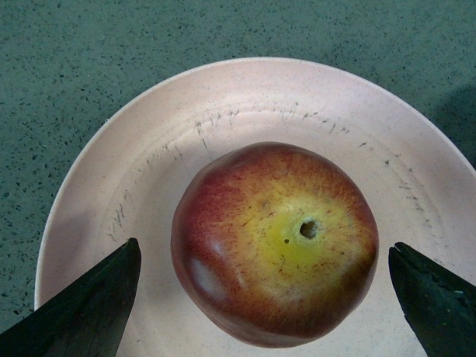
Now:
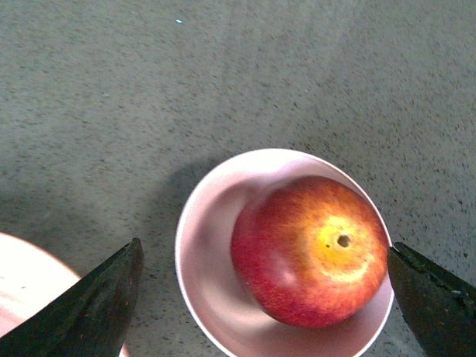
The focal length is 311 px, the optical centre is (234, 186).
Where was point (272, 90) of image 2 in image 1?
out of view
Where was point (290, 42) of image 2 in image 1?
out of view
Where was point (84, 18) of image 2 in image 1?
out of view
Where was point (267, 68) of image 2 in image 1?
out of view
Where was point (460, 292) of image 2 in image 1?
on the gripper
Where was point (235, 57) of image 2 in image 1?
out of view
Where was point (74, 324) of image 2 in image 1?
on the gripper
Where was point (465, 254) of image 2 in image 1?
out of view
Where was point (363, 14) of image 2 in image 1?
out of view
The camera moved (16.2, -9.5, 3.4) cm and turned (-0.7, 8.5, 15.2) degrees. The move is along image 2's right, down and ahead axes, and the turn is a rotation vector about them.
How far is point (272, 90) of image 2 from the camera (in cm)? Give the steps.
Match in image 1: out of view, so can't triangulate
Estimated depth ≈ 25.8 cm
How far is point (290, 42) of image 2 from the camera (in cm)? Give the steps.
Match in image 1: out of view, so can't triangulate
Estimated depth ≈ 28.8 cm
